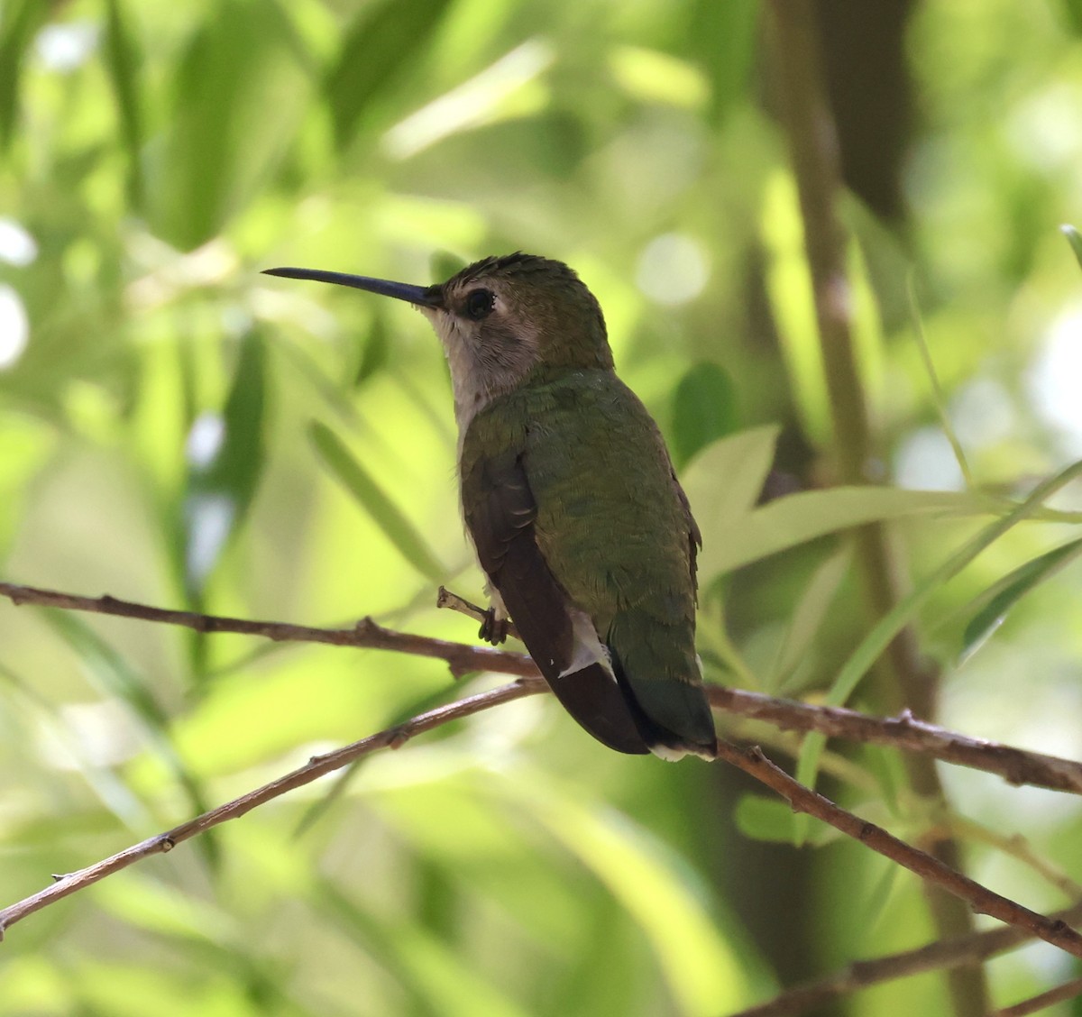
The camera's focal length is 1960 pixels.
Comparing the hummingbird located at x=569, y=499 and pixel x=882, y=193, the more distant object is pixel x=882, y=193.
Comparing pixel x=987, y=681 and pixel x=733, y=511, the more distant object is pixel x=987, y=681.
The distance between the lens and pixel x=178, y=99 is 24.6 cm.
